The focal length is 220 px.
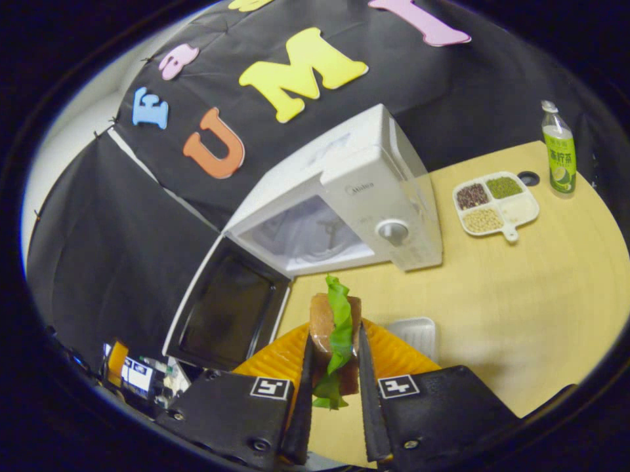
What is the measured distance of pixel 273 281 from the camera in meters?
0.526

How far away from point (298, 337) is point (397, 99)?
26.41 inches

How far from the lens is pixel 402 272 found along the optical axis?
379mm

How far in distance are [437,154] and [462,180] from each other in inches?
7.07

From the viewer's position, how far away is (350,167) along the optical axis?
0.211 m

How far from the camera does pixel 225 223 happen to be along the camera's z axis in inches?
44.09

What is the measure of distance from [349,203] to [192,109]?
0.841 m

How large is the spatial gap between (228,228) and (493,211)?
57.3 cm

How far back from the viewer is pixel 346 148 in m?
0.257

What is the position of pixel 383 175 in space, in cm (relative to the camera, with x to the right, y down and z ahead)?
(7.1, -7.3, 20.3)

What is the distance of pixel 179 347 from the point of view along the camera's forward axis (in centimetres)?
31.4

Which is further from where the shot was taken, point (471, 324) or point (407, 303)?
point (407, 303)

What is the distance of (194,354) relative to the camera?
0.330m

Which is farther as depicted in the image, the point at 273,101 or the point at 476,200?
the point at 273,101

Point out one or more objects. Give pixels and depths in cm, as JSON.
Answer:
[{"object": "sandwich", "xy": [334, 341], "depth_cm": 10.7}]

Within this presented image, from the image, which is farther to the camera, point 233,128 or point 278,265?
point 233,128

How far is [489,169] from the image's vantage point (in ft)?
1.219

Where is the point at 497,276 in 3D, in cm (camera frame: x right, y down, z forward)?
(28.8, 7.3, 23.4)
